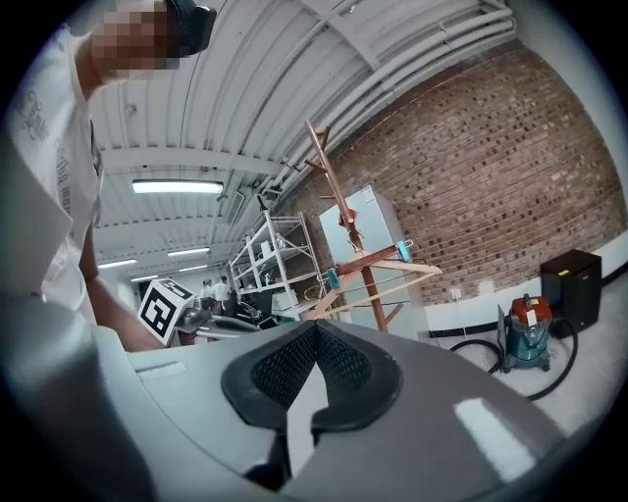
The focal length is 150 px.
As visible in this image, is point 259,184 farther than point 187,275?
No

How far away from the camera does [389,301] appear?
966 mm

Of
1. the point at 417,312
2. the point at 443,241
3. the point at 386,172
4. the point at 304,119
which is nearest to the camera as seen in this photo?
the point at 417,312

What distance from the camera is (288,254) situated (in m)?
2.23

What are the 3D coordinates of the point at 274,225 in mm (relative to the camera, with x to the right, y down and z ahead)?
(-651, -297, 2133)

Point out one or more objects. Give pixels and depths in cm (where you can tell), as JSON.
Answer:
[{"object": "stand", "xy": [352, 233], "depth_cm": 47.2}, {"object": "hanger", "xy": [378, 271]}]

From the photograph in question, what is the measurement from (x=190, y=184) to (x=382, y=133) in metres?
2.35

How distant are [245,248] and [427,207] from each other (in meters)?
2.80

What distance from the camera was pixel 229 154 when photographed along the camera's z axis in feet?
5.36

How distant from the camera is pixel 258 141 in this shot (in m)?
1.66

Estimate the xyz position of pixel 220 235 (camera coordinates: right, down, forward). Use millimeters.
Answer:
(-2732, -255, 3686)

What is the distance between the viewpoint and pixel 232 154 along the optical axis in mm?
1565

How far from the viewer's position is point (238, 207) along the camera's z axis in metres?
2.48

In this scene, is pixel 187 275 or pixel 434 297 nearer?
pixel 434 297

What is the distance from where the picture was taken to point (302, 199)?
231.7cm

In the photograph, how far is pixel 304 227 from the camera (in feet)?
7.31

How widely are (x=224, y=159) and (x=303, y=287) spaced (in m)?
2.26

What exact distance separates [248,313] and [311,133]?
197.6cm
